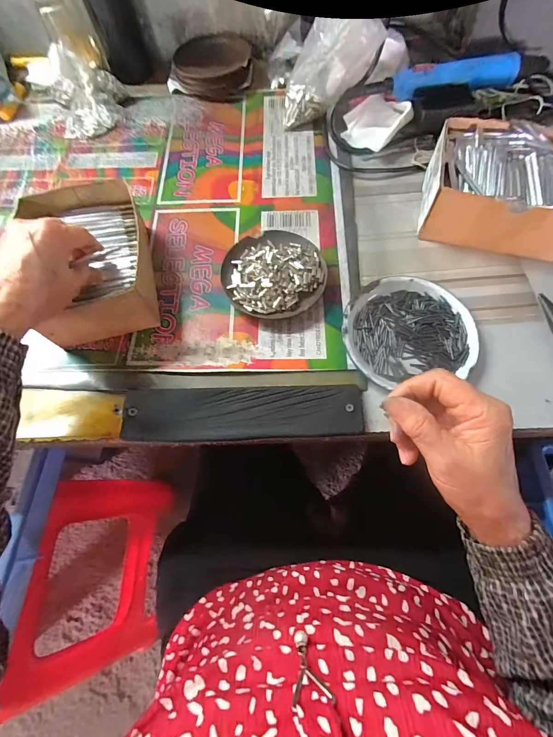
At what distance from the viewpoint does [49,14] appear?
1.531 feet

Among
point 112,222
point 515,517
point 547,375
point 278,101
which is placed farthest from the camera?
point 278,101

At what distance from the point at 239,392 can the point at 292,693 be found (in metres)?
0.224

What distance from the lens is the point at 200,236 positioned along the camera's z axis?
0.425 m

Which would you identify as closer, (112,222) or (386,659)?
(386,659)

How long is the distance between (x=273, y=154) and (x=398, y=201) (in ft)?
0.604

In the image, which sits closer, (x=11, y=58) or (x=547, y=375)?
(x=547, y=375)

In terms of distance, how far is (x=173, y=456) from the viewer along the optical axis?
3.356ft

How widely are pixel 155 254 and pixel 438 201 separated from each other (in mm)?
325

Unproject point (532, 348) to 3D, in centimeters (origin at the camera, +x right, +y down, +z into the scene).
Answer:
(26.7, -2.1, 35.8)

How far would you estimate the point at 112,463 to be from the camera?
3.143 ft

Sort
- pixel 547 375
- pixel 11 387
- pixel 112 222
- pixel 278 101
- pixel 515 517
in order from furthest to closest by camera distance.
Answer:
pixel 278 101, pixel 112 222, pixel 547 375, pixel 11 387, pixel 515 517

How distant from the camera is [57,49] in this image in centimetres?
45.2

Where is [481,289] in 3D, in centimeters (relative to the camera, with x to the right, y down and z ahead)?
(23.6, -9.1, 39.4)

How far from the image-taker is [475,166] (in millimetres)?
379

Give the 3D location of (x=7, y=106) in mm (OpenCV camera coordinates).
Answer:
(-390, -379, 498)

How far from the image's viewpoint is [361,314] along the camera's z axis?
14.64 inches

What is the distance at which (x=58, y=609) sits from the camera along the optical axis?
0.852m

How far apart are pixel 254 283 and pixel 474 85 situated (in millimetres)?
414

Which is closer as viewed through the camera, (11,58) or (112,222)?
(112,222)

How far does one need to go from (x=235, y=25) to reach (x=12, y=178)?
0.405 metres

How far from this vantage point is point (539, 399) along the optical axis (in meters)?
0.340

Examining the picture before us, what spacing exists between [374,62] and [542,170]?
0.257 m
